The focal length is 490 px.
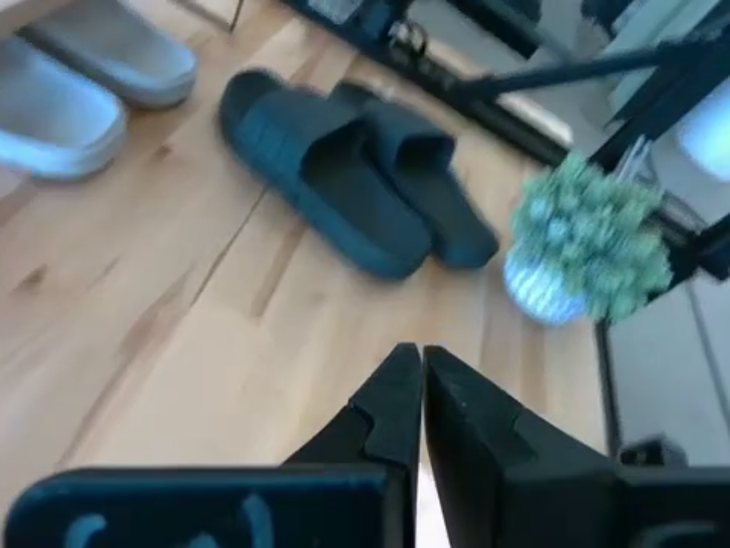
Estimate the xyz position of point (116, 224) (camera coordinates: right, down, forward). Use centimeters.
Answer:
(-16.9, -3.4, 33.8)

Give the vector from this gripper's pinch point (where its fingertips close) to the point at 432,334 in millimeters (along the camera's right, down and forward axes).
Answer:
(44, 31, 306)

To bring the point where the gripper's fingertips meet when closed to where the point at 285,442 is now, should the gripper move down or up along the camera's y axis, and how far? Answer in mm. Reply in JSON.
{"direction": "down", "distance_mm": 85}

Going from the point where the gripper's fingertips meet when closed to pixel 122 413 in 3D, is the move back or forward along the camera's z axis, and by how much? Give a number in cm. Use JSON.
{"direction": "forward", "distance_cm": 16.5}

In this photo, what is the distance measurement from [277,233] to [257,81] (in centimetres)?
15.3

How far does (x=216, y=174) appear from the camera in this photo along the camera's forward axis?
40.7 centimetres

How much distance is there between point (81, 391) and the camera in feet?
0.888

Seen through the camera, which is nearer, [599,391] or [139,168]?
[139,168]

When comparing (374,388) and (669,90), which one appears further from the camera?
(669,90)

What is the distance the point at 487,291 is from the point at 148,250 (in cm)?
30.5

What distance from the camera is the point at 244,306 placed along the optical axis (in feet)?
1.141

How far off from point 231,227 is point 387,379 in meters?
0.319

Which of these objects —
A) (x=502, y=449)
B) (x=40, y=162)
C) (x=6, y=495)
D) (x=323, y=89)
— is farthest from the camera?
(x=323, y=89)

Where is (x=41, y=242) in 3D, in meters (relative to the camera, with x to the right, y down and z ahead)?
(-0.200, -0.019, 0.308)

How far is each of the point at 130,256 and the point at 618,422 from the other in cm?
44.3

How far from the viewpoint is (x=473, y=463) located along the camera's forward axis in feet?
0.221

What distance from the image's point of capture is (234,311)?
34.2cm

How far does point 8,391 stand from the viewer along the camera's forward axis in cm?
25.6

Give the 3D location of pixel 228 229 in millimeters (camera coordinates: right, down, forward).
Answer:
(-104, -34, 380)

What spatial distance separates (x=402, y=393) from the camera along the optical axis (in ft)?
0.259

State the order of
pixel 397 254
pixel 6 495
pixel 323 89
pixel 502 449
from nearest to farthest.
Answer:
1. pixel 502 449
2. pixel 6 495
3. pixel 397 254
4. pixel 323 89

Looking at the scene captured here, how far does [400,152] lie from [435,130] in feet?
0.139

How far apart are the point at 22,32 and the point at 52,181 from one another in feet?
0.415

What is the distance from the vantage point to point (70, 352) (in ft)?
0.918

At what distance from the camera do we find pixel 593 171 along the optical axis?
431 millimetres

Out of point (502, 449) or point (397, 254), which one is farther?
point (397, 254)

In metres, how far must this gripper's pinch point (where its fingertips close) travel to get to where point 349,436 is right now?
0.047
